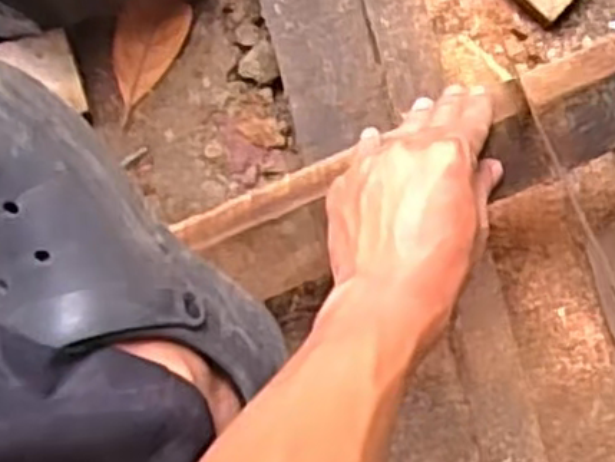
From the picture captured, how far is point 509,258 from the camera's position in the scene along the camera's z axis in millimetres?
664

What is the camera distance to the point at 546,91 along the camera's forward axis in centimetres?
53.6

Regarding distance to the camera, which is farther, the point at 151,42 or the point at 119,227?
the point at 151,42

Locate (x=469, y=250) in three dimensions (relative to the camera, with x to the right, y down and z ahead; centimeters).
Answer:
(8.1, 1.0, 47.9)

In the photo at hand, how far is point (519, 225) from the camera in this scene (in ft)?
2.17

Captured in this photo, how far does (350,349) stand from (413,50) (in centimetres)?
26.4

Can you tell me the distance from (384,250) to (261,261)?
0.452ft

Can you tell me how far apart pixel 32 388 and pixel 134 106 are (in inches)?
9.62

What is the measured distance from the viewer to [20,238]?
0.50 meters

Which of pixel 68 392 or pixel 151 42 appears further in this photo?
pixel 151 42

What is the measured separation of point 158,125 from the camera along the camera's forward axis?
2.222ft

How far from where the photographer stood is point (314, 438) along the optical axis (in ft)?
1.13

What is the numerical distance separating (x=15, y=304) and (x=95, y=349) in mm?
45

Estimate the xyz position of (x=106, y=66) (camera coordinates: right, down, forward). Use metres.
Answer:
(-0.131, -0.110, 0.674)

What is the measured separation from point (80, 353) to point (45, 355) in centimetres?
1.8

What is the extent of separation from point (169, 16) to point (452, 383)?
0.30 metres

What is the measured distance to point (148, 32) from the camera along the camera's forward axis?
2.195 feet

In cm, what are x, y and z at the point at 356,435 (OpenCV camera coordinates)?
(1.9, 7.4, 35.9)

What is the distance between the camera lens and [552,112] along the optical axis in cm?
53.5

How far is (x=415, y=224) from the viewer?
1.547 ft

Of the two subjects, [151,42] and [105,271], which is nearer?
[105,271]
